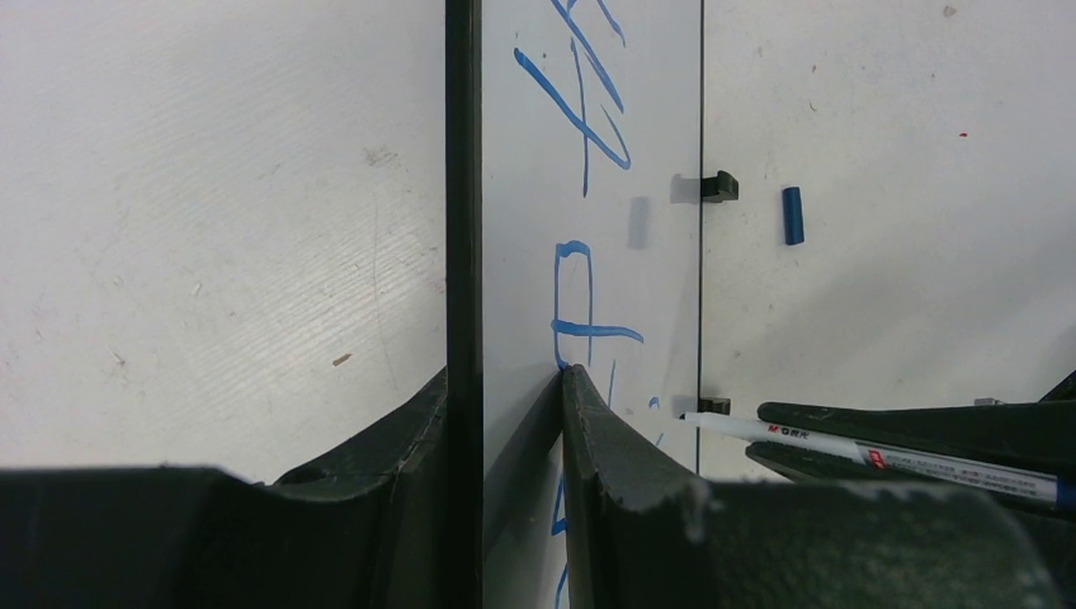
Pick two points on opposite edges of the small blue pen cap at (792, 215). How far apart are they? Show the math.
Actual span ~ 4.1 cm
Opposite edges: (790, 187), (795, 243)
Span in pixels = sqrt((795 - 790)**2 + (243 - 187)**2) = 56 px
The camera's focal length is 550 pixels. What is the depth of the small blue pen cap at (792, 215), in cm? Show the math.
Distance from the camera = focal length * actual span / span in pixels = 550 * 4.1 / 56 = 40.3 cm
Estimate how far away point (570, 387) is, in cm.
12.0
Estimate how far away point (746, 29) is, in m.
0.393
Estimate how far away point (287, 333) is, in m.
0.337
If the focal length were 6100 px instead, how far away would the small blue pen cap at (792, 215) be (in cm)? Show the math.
Distance from the camera = focal length * actual span / span in pixels = 6100 * 4.1 / 56 = 446.6 cm
